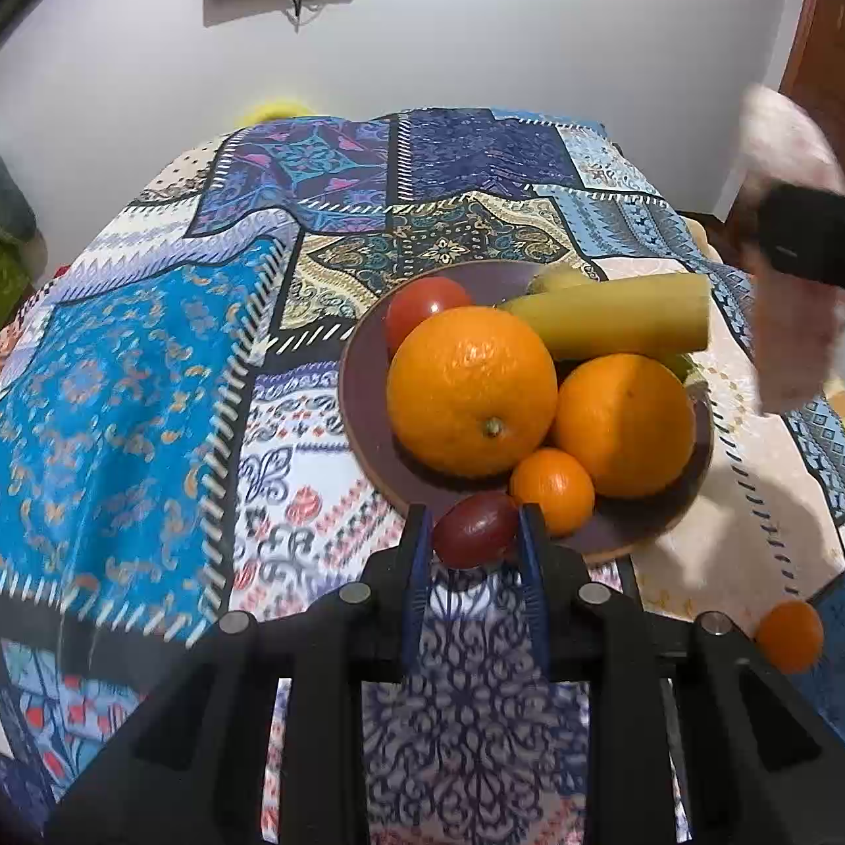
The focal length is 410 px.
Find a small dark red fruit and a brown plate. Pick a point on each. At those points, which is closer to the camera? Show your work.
Small dark red fruit: at (474, 534), depth ≈ 12.5 cm
Brown plate: at (616, 525), depth ≈ 15.9 cm
Depths: 12.5 < 15.9
Closer to the camera: small dark red fruit
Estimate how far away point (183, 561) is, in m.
0.137
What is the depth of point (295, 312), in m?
0.237
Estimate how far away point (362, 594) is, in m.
0.075
